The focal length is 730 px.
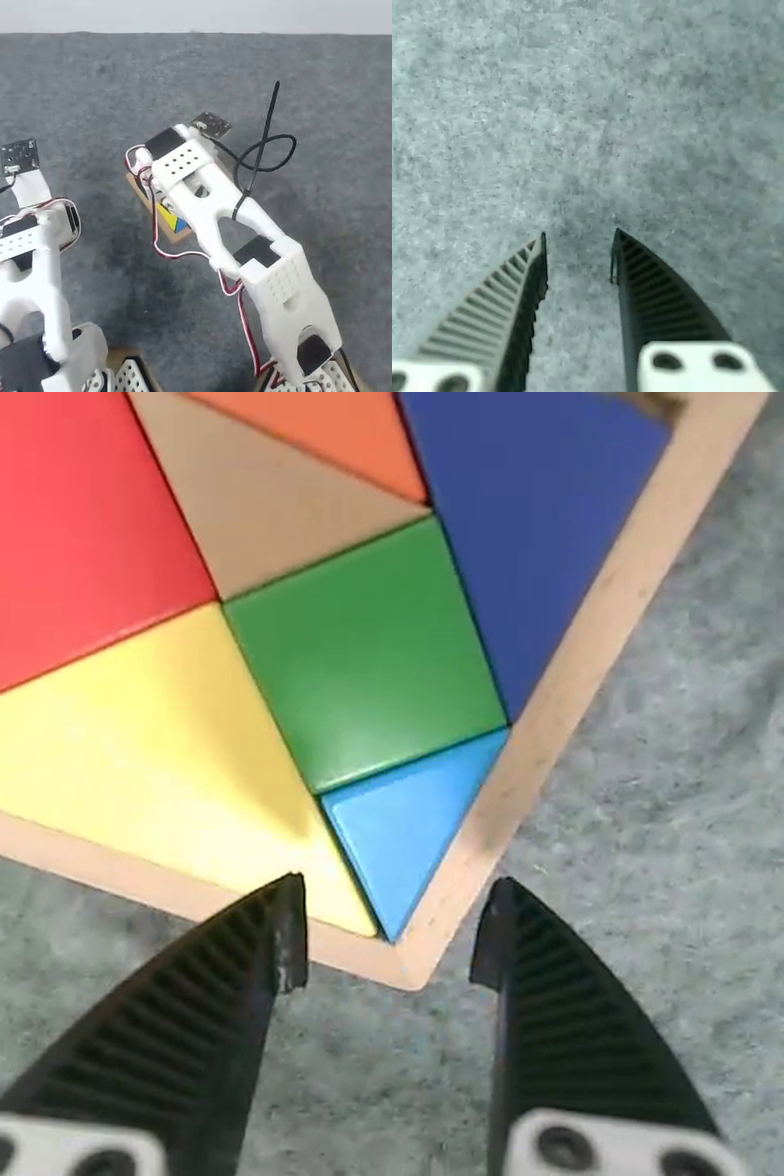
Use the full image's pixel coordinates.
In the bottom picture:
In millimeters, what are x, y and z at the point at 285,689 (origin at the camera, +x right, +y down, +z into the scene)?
(-18, -16, 124)

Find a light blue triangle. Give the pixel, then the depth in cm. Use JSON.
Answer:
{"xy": [397, 825], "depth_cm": 13.6}

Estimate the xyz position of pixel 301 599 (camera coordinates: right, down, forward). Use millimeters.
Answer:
(-14, -30, 117)

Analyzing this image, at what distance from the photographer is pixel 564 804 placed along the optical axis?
14.6 cm

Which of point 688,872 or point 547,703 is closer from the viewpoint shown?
point 547,703

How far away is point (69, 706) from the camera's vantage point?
0.124 metres

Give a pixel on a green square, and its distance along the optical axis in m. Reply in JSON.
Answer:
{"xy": [366, 662], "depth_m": 0.122}

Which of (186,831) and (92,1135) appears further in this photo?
(186,831)

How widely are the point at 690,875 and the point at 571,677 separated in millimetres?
56

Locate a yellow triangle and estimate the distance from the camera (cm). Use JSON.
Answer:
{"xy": [140, 785], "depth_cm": 13.1}

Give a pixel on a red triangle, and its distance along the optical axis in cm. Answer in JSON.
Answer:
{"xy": [7, 558], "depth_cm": 11.3}

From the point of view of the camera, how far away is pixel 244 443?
0.108 meters

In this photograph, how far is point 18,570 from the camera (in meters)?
0.114

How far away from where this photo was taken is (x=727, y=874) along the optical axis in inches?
6.02

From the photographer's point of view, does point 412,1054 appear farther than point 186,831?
Yes

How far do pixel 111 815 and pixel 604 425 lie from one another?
0.103 m

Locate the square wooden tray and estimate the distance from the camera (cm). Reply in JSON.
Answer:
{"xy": [593, 637], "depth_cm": 12.1}

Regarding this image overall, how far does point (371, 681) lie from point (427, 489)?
0.031 metres

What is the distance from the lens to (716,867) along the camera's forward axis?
0.500ft

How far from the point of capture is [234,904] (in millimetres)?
114

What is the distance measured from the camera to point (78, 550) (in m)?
0.113

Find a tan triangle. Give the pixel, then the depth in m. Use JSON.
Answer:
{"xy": [259, 496], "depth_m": 0.111}

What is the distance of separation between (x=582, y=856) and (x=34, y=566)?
11.3cm
